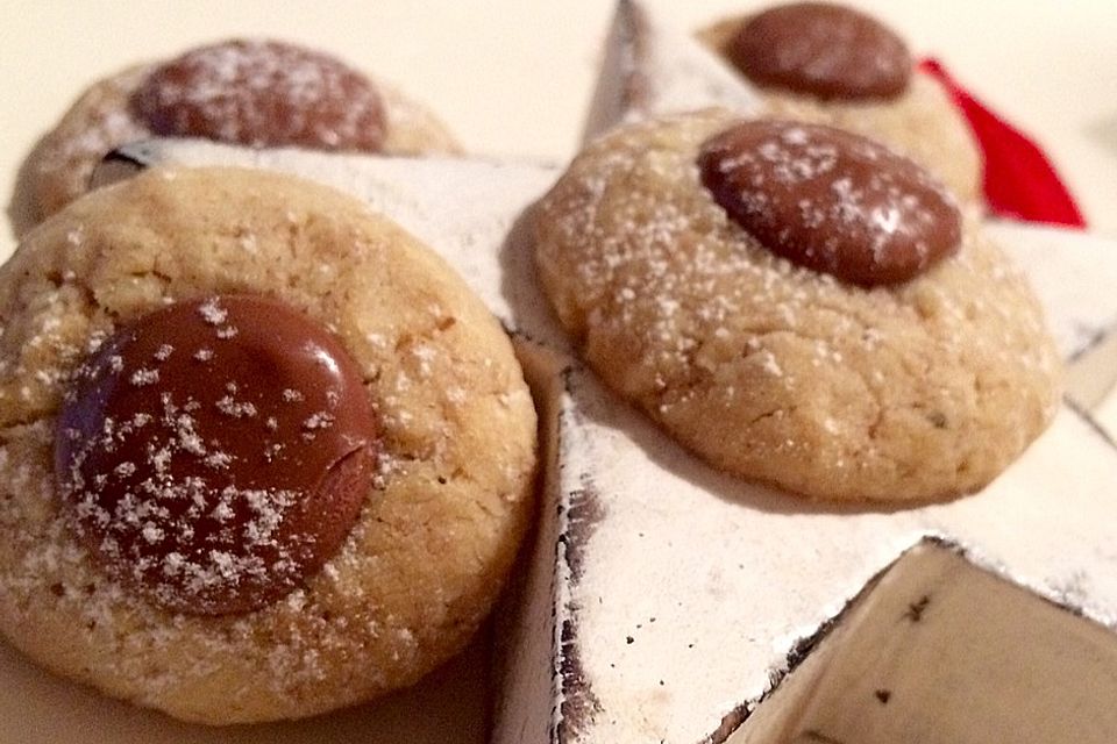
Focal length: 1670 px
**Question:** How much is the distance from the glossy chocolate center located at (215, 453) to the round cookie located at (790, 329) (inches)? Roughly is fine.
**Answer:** 2 inches

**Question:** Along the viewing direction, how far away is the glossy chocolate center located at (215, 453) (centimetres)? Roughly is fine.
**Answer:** 13 centimetres

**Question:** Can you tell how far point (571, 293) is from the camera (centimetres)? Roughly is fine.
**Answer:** 14 centimetres

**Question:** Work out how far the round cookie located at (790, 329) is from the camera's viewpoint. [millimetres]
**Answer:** 137 millimetres

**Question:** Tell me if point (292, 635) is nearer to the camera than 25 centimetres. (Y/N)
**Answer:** Y

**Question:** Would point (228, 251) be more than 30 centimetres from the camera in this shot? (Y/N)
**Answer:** N

